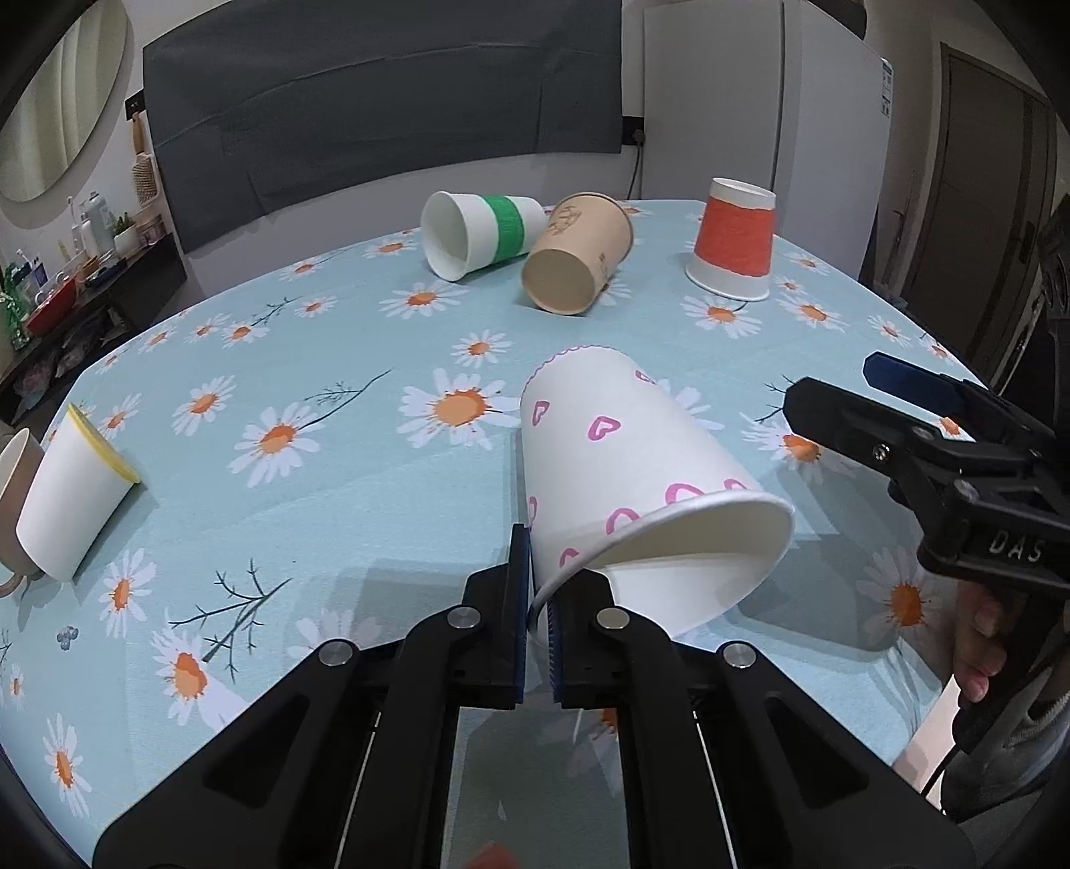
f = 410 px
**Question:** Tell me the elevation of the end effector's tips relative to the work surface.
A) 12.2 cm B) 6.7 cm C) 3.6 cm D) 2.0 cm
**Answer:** D) 2.0 cm

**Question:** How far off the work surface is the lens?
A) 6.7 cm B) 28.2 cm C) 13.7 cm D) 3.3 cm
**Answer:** C) 13.7 cm

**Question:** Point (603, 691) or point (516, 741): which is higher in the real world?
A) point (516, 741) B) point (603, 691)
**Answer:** B) point (603, 691)

